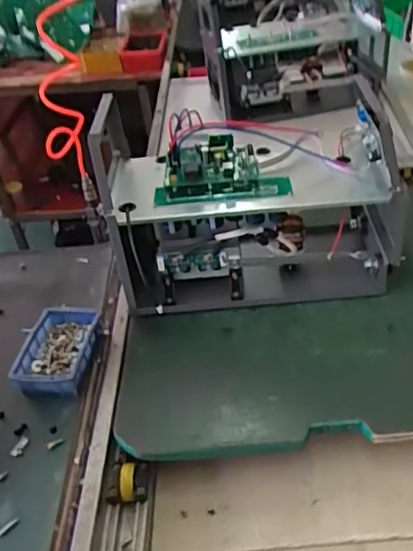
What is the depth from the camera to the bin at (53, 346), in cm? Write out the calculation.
Edges: (12, 383), (98, 313)
Actual span across the line of sight ≈ 16.5 cm
Apparent span = sqrt((98 - 12)^2 + (383 - 313)^2) = 111 px
Focal length ≈ 590 px
Depth = focal length * actual span / apparent span = 590 * 16.5 / 111 = 87.7 cm
